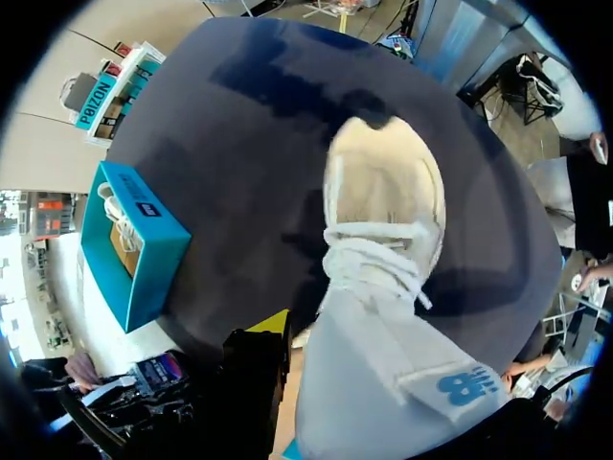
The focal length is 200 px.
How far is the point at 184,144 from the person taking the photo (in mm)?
404

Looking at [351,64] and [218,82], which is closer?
[351,64]

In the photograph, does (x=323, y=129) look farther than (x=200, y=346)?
No

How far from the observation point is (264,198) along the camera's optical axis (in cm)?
37.7

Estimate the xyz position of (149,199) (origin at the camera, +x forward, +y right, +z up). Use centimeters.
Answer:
(38.4, -37.9, 8.6)

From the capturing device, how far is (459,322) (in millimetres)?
324

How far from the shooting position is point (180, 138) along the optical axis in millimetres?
406

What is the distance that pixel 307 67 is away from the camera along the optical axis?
34.6 cm

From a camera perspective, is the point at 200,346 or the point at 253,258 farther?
the point at 200,346

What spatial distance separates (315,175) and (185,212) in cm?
30.6

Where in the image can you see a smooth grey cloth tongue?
(383,356)

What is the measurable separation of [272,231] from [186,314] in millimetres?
327

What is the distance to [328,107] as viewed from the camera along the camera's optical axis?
0.347 m

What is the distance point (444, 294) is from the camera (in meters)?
0.329

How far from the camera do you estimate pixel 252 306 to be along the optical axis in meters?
0.394

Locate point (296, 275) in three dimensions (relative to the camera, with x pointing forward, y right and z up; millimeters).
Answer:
(375, -16, -76)

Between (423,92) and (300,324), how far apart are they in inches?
22.48

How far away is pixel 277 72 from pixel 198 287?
538 mm
